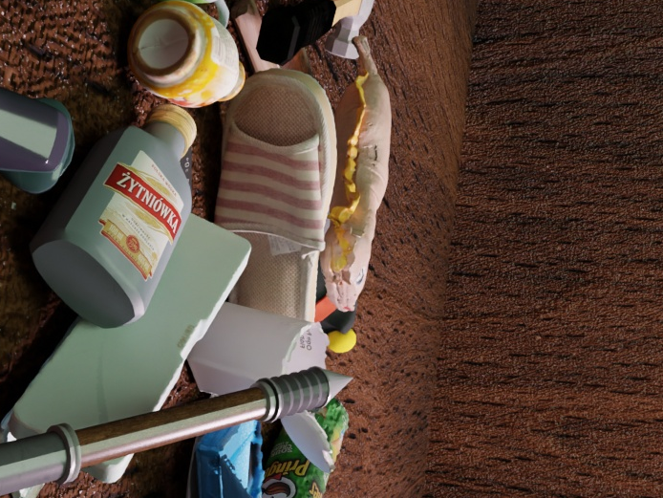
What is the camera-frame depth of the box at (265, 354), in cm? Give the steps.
Opposite edges: (187, 361), (333, 457)
Actual span parallel to the image plane ≈ 13.8 cm
Apparent span = √((333 - 187)² + (457 - 361)²) = 175 px
Focal length ≈ 880 px
Distance = focal length × actual span / apparent span = 880 × 13.8 / 175 = 69.4 cm
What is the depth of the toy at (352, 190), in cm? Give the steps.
Opposite edges: (366, 39), (340, 310)
Actual span parallel to the image plane ≈ 26.1 cm
Apparent span = √((366 - 340)² + (310 - 39)²) = 272 px
Distance = focal length × actual span / apparent span = 880 × 26.1 / 272 = 84.4 cm
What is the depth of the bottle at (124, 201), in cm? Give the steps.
Opposite edges: (176, 105), (75, 312)
Actual span parallel to the image plane ≈ 13.8 cm
Apparent span = √((176 - 75)² + (312 - 105)²) = 230 px
Distance = focal length × actual span / apparent span = 880 × 13.8 / 230 = 52.8 cm
